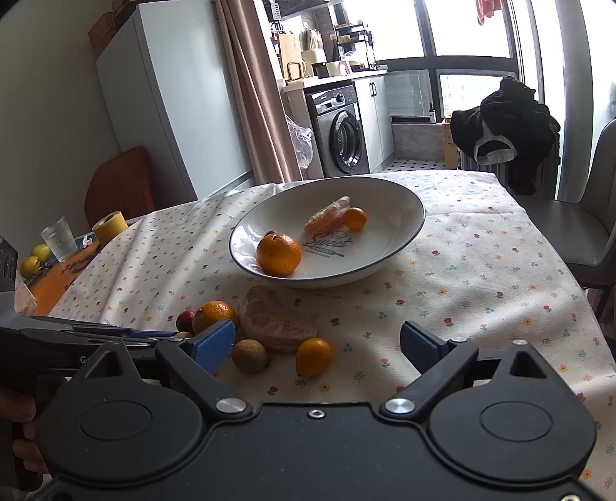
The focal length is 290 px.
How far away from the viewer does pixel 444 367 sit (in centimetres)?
6.9

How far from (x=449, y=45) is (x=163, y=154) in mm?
2417

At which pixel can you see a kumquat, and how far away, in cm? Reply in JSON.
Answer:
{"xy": [314, 357], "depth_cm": 18.2}

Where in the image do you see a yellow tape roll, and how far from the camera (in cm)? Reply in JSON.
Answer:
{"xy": [110, 227], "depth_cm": 48.4}

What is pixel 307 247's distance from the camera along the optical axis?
1.025ft

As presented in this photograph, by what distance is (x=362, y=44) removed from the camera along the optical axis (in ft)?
6.938

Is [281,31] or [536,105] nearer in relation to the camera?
[536,105]

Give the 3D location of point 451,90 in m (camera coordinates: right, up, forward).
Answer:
(1.234, 1.497, 2.108)

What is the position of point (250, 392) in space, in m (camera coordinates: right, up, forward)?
(-0.047, -0.099, 0.184)

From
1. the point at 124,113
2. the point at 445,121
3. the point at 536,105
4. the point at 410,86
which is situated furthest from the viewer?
the point at 410,86

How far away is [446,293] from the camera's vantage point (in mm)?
219

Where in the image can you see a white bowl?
(400,231)

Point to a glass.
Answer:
[60, 243]

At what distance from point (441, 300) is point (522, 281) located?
0.083 metres

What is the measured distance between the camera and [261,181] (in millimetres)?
1246

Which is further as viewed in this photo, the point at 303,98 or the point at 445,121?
the point at 445,121

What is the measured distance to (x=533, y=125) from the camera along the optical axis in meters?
0.721

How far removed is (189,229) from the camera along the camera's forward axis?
444mm

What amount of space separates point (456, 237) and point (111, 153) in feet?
4.895

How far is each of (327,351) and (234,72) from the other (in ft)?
3.984

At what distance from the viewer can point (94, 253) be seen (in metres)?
0.495
